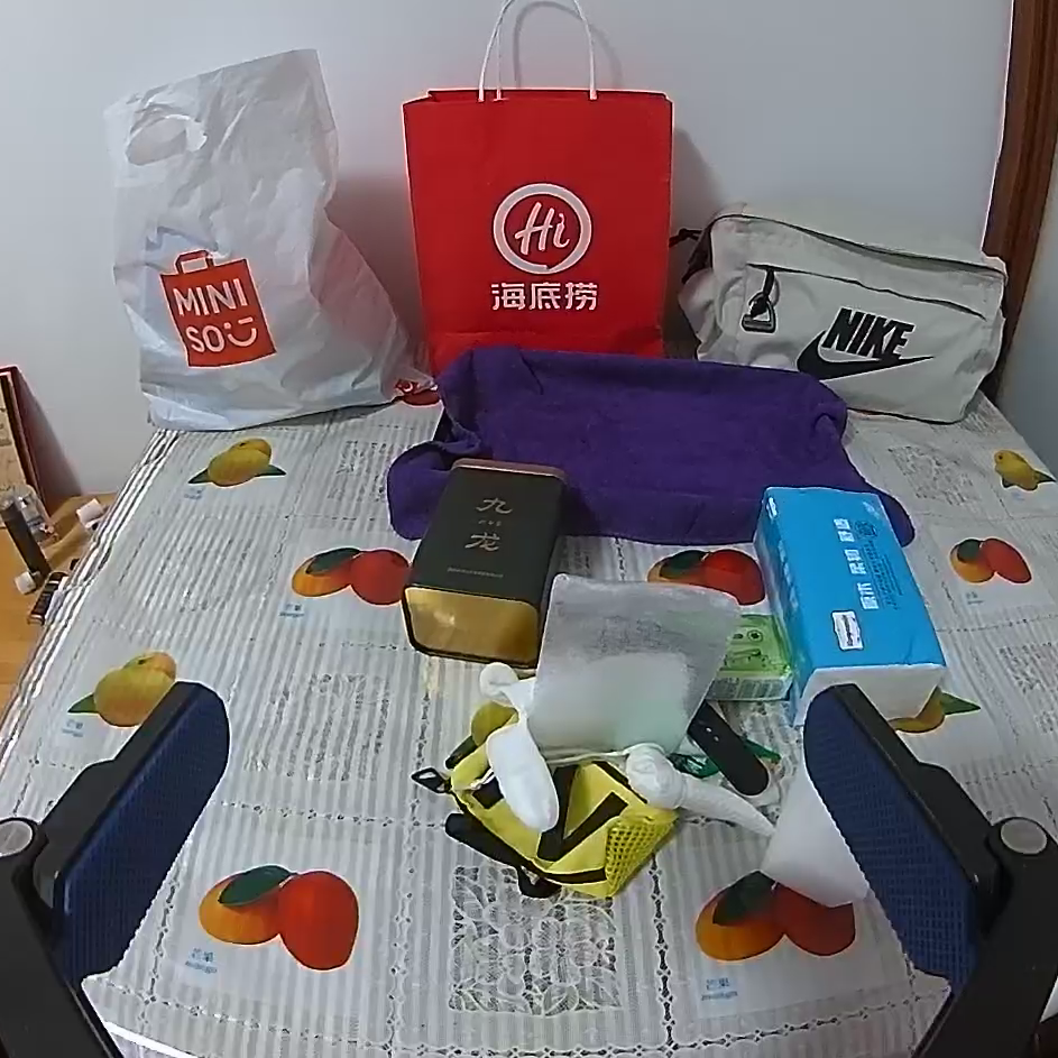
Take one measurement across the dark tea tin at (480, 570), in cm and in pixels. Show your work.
Actual span: about 13.0 cm
Edges: (466, 660), (499, 463)
Span in pixels = sqrt((499 - 466)^2 + (660 - 463)^2) = 200 px
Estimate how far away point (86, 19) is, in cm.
49.4
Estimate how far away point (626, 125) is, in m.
0.515
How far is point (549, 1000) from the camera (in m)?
0.252
